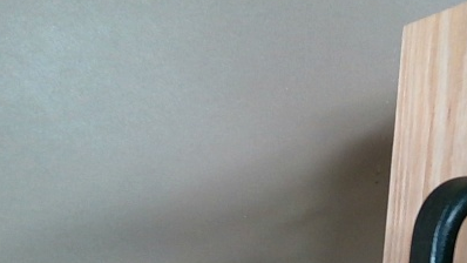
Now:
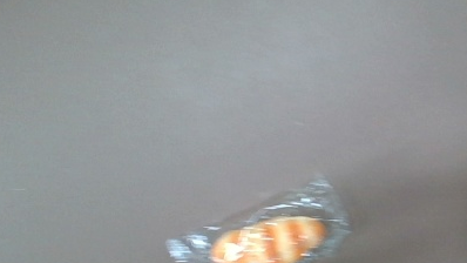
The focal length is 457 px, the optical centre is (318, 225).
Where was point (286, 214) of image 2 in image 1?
out of view
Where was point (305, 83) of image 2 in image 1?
out of view
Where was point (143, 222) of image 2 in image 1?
out of view
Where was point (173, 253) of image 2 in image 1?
out of view
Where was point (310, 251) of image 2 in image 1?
out of view
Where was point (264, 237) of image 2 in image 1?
out of view
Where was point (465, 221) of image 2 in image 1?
out of view
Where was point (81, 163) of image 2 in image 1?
out of view
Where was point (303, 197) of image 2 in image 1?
out of view
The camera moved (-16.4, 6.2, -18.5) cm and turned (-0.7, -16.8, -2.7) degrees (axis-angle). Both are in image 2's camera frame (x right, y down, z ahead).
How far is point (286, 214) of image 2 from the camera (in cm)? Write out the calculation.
Match in image 1: out of view, so can't triangulate
Estimated depth ≈ 53.0 cm
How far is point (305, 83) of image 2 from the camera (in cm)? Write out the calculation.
Match in image 1: out of view, so can't triangulate
Estimated depth ≈ 50.8 cm
